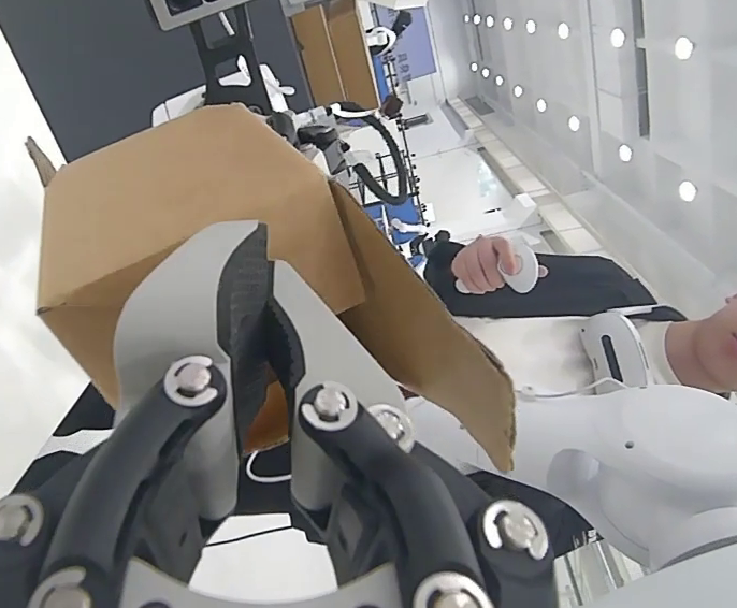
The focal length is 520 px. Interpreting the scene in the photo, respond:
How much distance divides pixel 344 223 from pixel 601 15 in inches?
281.24

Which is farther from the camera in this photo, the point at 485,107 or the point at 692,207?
the point at 485,107

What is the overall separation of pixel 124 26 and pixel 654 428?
1.08 meters

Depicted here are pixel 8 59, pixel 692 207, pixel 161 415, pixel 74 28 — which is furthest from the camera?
pixel 692 207

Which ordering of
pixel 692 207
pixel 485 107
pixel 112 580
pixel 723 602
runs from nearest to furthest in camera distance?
pixel 112 580 < pixel 723 602 < pixel 692 207 < pixel 485 107

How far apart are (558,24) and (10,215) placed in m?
7.62

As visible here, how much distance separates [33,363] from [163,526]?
48.0cm

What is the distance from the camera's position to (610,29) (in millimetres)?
5952

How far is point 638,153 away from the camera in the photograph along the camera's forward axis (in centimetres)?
611.5

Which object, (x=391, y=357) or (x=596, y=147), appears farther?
(x=596, y=147)

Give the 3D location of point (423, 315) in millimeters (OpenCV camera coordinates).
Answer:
(13, 3, 126)

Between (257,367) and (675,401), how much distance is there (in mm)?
438

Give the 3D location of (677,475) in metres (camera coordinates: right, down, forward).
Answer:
(0.221, 0.123, 0.417)

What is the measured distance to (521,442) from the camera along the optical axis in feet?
1.58

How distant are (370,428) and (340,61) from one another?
3.885ft

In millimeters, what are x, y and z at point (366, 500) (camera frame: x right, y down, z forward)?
(0, 29, 79)

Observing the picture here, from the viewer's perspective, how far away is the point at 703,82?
5036mm

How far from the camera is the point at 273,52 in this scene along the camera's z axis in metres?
0.96

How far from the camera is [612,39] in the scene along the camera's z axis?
19.436 ft

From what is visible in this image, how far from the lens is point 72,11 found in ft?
2.99

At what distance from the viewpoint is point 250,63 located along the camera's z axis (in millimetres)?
282

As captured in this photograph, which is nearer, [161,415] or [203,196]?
[161,415]

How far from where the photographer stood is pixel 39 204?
492 millimetres
